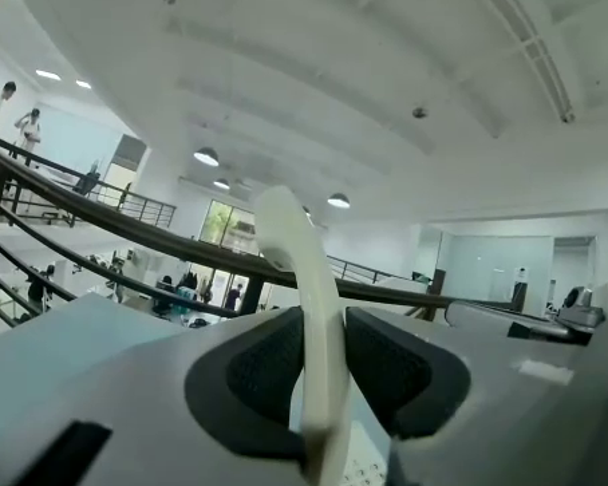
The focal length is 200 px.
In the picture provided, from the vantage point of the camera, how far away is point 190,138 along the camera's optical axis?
16.558 ft

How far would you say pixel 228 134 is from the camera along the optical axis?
468.7 centimetres

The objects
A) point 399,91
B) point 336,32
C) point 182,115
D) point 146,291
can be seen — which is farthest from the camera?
point 182,115

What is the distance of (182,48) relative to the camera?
2.33m

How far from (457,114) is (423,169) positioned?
1528 millimetres

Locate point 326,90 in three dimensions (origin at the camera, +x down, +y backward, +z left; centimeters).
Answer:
(-255.3, -278.2, -32.8)

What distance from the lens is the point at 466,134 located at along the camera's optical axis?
2.56 metres

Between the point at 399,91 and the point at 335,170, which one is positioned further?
the point at 335,170

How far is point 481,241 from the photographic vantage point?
4.03 meters

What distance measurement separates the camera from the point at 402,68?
1932 mm

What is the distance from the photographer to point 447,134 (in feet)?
9.11

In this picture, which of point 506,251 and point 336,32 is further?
point 506,251

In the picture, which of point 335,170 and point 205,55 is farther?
point 335,170

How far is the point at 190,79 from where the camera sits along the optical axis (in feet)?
10.21

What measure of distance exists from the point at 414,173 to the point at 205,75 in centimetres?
492.8

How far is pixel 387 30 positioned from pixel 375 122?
5.935 ft

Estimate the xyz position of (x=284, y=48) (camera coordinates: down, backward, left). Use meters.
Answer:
(-2.871, -2.197, 0.376)

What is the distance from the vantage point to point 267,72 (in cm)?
274.7

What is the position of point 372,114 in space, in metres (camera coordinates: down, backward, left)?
(-2.301, -3.034, -1.227)

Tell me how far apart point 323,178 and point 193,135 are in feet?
13.31

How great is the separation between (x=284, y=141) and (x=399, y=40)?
3.45 meters

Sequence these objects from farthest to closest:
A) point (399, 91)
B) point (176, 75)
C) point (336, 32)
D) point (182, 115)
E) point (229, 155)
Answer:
point (229, 155) → point (182, 115) → point (176, 75) → point (399, 91) → point (336, 32)

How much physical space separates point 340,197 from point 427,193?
6.301ft
